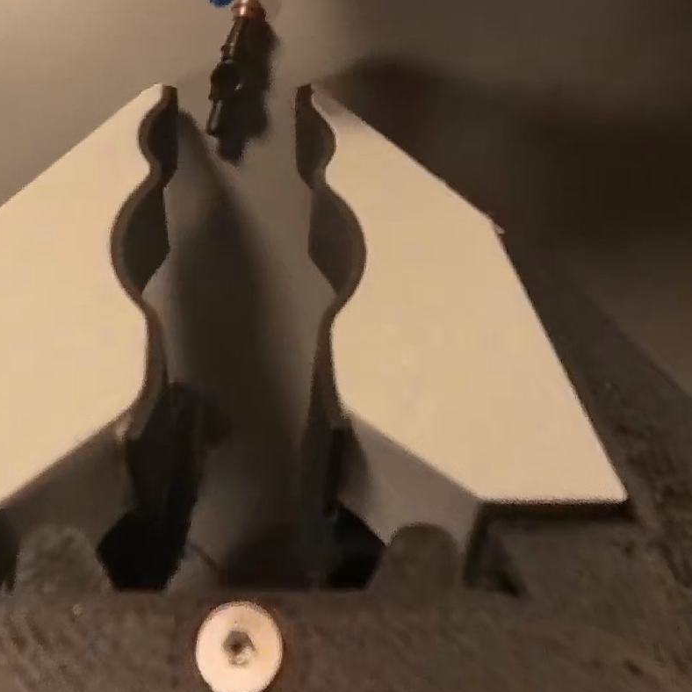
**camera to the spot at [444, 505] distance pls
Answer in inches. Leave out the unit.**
2.9

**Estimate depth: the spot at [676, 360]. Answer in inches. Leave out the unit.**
6.2

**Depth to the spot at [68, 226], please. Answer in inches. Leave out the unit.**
3.6

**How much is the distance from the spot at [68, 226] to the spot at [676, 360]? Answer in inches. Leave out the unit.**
4.8

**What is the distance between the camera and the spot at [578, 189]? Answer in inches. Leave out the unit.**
6.1

